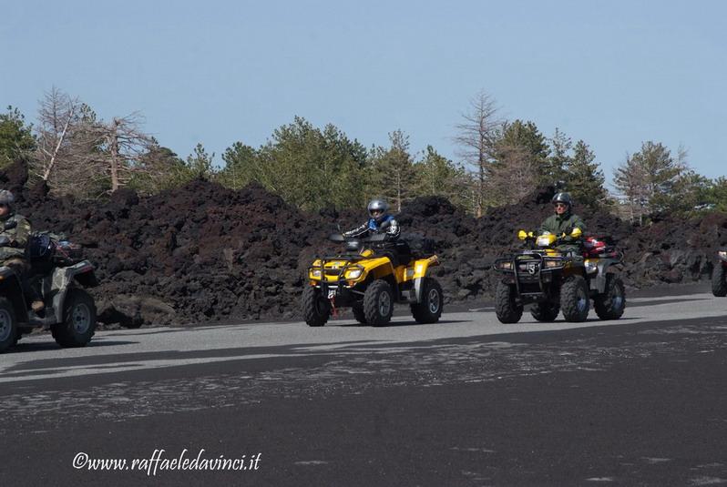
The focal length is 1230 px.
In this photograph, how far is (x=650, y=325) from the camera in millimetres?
20312

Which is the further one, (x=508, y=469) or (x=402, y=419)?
(x=402, y=419)

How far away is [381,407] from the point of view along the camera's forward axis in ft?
33.7

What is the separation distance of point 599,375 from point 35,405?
5631 mm

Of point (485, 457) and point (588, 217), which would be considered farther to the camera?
point (588, 217)

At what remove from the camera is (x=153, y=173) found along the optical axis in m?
56.3

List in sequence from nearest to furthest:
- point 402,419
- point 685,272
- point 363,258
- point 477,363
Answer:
point 402,419
point 477,363
point 363,258
point 685,272

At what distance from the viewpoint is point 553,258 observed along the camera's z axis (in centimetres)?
2211

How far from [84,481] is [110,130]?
49533mm

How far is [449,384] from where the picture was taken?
1193cm

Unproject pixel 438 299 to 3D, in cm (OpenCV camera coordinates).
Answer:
(141, 106, 2306)

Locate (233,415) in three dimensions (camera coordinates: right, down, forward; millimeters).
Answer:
(-1042, 1382, 9852)

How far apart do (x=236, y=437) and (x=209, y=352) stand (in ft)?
25.3

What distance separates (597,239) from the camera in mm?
24234

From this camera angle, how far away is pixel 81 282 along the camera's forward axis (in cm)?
1825

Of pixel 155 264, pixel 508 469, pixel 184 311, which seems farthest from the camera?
pixel 155 264

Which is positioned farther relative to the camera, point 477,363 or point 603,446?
point 477,363

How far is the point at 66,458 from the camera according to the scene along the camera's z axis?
26.1ft

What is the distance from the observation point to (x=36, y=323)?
17.0 m

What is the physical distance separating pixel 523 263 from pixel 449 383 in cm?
1054

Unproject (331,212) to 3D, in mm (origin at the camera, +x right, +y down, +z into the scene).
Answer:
(-1320, -1264, 50094)

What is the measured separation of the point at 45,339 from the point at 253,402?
10.5m

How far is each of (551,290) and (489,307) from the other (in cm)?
765
